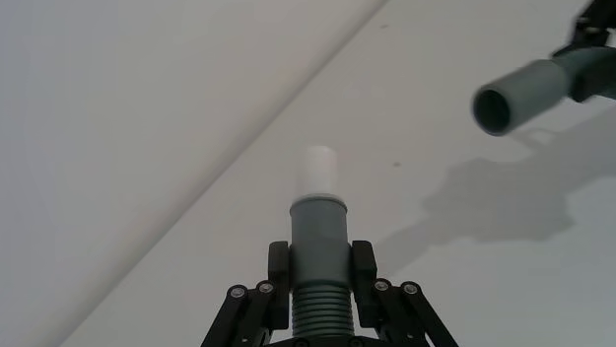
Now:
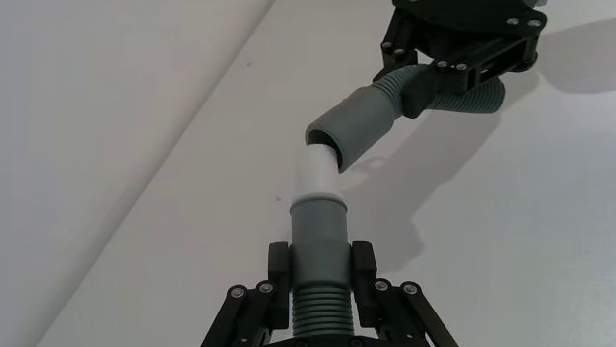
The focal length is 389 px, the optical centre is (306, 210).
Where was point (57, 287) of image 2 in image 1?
[174, 209]
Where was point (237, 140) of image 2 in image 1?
[361, 101]
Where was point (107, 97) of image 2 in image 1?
[248, 39]
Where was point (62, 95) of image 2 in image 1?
[211, 30]
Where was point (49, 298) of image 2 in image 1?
[166, 217]
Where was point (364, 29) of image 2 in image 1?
[518, 1]
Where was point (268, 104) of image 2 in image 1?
[399, 69]
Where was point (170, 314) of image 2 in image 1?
hidden
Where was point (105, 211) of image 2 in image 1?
[225, 149]
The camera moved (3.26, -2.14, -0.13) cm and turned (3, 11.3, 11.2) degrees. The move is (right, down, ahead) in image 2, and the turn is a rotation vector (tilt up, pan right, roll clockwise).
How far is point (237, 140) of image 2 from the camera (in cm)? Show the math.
Same point in image 1: (361, 101)
Lens distortion: small
Without the rotation = (361, 101) rotated by (-3, -11.3, -11.2) degrees = (264, 122)
Parallax in x = 264 - 237 = 27 px
Pixels from centre = 264 - 306 = -42 px
Depth = (focal length × move right - pixels from centre × move ahead) / parallax = (389 × 3.26 - (-42) × (-0.13)) / 27 = (1268.14 - 5.46) / 27 = 1262.68 / 27 = 46.8 cm
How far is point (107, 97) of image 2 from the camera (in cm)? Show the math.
Same point in image 1: (248, 39)
Lens distortion: small
Without the rotation = (248, 39) rotated by (-3, -11.3, -11.2) degrees = (137, 76)
Parallax in x = 137 - 107 = 30 px
Pixels from centre = 137 - 306 = -169 px
Depth = (focal length × move right - pixels from centre × move ahead) / parallax = (389 × 3.26 - (-169) × (-0.13)) / 30 = (1268.14 - 21.97) / 30 = 1246.17 / 30 = 41.5 cm
